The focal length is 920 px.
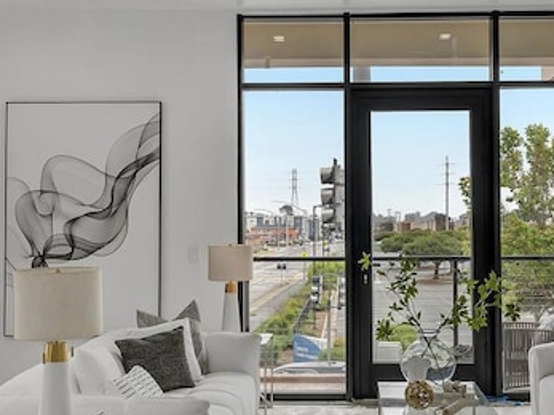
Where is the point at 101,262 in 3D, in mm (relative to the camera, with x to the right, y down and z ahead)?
(-1298, 408, 6929)

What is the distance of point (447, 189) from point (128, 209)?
7.88ft

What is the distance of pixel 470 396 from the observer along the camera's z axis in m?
4.94

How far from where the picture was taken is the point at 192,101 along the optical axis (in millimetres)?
6948

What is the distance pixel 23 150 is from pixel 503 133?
11.9 feet

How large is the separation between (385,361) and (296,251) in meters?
1.07

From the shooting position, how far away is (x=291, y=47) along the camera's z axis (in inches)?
277

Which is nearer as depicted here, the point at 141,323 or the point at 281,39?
the point at 141,323

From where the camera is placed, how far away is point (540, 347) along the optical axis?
5815 millimetres

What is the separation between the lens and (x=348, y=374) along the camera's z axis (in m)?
6.91

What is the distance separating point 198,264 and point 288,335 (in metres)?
0.86

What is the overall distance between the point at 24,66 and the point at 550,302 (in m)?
4.32

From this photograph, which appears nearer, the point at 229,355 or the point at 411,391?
the point at 411,391

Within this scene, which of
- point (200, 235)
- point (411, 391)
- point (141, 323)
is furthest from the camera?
point (200, 235)

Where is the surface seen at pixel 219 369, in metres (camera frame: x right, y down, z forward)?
(-0.36, 1.03, 5.90)

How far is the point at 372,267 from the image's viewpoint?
22.9 ft

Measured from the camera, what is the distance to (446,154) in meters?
6.97

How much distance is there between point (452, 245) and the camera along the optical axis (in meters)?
6.96

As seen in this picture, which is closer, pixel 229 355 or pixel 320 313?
pixel 229 355

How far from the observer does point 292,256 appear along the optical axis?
23.0 ft

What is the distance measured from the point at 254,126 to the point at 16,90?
1797 millimetres

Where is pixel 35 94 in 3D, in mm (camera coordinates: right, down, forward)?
(-1803, -844, 7020)

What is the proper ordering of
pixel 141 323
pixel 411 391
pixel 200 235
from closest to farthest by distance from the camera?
1. pixel 411 391
2. pixel 141 323
3. pixel 200 235
